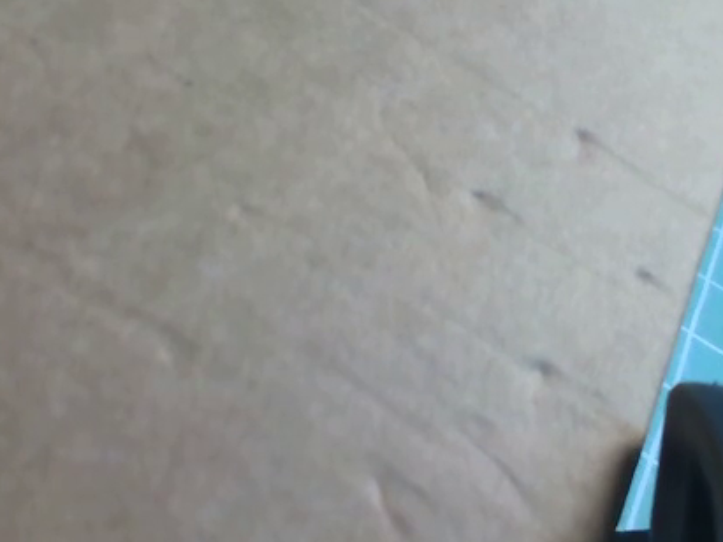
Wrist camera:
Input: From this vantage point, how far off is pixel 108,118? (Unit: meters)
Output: 0.131 meters
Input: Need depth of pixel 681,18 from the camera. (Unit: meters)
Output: 0.186 meters
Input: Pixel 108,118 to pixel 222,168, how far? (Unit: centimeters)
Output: 1.5 centimeters
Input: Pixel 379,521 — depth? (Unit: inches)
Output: 4.3 inches
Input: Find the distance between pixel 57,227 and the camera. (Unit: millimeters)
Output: 119 millimeters
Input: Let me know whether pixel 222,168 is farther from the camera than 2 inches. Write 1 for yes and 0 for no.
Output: 1
